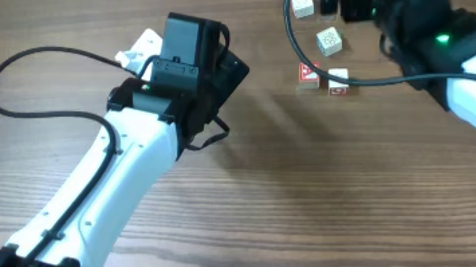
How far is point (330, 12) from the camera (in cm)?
72.8
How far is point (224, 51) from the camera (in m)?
0.779
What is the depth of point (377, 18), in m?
0.656
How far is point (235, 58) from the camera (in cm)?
78.1
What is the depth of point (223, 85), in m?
0.765
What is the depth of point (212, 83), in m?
0.764
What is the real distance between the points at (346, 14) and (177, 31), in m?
0.194
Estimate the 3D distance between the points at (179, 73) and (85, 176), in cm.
17.6
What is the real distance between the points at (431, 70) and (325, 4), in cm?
20.4
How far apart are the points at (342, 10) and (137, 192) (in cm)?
31.7
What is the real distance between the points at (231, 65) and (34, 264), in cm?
40.1
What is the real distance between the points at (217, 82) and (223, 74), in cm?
1.2
